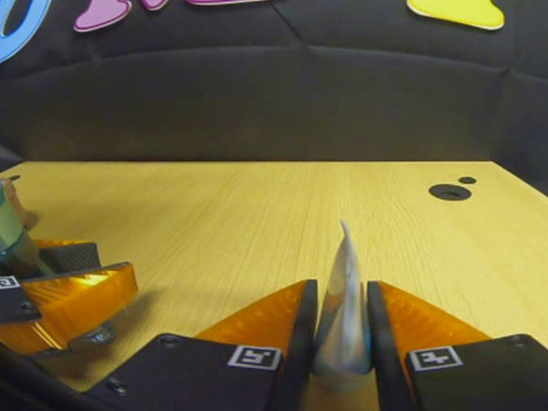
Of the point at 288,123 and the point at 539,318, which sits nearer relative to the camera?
the point at 539,318

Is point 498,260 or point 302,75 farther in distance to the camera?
point 302,75

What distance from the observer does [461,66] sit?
0.314 m

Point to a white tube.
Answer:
(342, 306)

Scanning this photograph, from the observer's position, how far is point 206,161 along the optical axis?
519 mm

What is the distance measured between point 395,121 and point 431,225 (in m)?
0.230

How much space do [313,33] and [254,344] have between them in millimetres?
410

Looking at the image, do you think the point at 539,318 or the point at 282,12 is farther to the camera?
the point at 282,12

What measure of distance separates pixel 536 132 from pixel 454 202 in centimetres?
32.7

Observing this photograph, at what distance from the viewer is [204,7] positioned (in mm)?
310

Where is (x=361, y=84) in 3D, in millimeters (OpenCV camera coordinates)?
(123, -205, 372)

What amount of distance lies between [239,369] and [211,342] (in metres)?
0.018

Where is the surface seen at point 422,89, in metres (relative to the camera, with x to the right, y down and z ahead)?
(0.221, -0.206, 0.358)

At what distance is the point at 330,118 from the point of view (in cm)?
42.3

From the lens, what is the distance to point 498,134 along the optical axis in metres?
0.385

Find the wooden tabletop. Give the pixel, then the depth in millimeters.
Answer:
(263, 222), 309 millimeters

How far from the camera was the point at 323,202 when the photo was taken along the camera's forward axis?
34.6 cm

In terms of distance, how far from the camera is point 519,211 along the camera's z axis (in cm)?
26.8

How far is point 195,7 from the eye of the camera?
1.017ft
